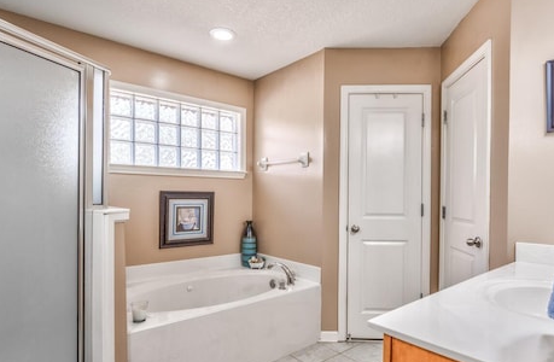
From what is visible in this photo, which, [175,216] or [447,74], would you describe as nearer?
[447,74]

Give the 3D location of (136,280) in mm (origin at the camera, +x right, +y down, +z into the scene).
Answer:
(-1101, 800, 2687)

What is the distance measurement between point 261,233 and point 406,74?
1.93 meters

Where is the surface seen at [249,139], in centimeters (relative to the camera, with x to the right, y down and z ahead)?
(-27, -41, 342)

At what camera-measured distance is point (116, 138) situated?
2.74 meters

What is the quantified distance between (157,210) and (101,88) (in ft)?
4.45

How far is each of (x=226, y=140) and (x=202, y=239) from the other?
3.27ft

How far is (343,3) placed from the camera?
205cm

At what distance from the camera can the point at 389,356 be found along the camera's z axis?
0.80 metres

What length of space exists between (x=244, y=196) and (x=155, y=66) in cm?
138

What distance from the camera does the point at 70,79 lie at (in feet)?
5.07

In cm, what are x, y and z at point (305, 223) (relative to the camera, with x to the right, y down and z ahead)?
(25, 37, 277)

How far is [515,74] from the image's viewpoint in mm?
1525

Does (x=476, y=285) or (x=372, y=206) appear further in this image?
(x=372, y=206)

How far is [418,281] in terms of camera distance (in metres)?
2.48

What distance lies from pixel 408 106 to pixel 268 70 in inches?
53.6

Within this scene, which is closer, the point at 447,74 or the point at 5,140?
the point at 5,140

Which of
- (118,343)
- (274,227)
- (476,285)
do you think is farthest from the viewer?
(274,227)

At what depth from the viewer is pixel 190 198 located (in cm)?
300

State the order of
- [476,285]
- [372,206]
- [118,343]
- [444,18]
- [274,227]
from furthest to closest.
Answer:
[274,227], [372,206], [444,18], [118,343], [476,285]

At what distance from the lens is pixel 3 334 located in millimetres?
1245

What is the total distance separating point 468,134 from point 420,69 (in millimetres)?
796

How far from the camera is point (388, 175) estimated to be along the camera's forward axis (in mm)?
2569
